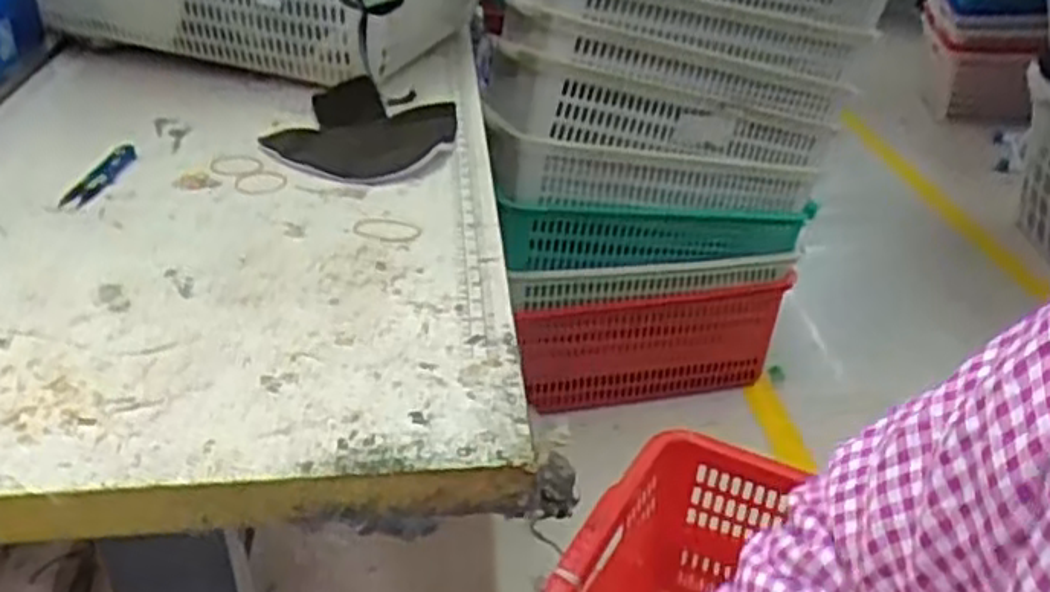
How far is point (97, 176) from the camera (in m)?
0.897
